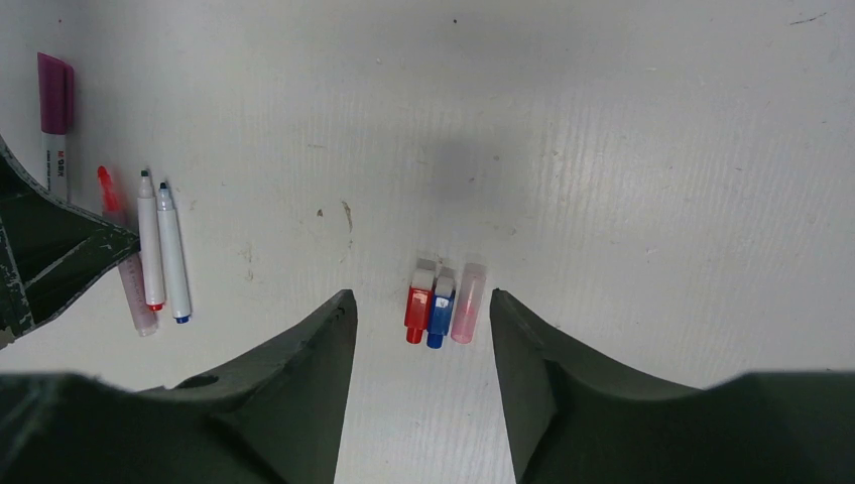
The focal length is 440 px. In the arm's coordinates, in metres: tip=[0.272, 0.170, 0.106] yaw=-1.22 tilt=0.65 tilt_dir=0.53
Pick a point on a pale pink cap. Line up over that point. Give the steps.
Pale pink cap: at (473, 281)
Spot straight below the gripper: (449, 237)
Offset right in the picture ≈ 0.013 m
Offset up in the picture ≈ -0.023 m
Picture right, in the arm's axes = (cos(yaw), sin(yaw)) = (cos(-1.22), sin(-1.22)) = (0.344, -0.939)
Picture up, in the arm's axes = (-sin(yaw), cos(yaw)) = (0.939, 0.344)
Move = offset right × picture right + offset up × picture up = 0.013 × (0.344, -0.939) + (-0.023) × (0.939, 0.344) = (-0.017, -0.020) m
Target = tip + move = (0.272, 0.170) + (-0.017, -0.020) = (0.255, 0.150) m
Distance to move = √((-0.017)² + (-0.020)²) = 0.026 m
Lined up before moving (within 0.02 m)? 0.026 ≥ 0.02, so no
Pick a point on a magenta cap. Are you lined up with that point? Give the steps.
Magenta cap: at (54, 71)
Spot straight below the gripper: (449, 237)
Offset right in the picture ≈ -0.216 m
Offset up in the picture ≈ 0.091 m
Picture right, in the arm's axes = (cos(yaw), sin(yaw)) = (cos(-1.22), sin(-1.22)) = (0.344, -0.939)
Picture up, in the arm's axes = (-sin(yaw), cos(yaw)) = (0.939, 0.344)
Move = offset right × picture right + offset up × picture up = -0.216 × (0.344, -0.939) + 0.091 × (0.939, 0.344) = (0.011, 0.234) m
Target = tip + move = (0.272, 0.170) + (0.011, 0.234) = (0.283, 0.404) m
Distance to move = √(0.011² + 0.234²) = 0.234 m
Lined up (within 0.02 m)? 0.234 ≥ 0.02, so no
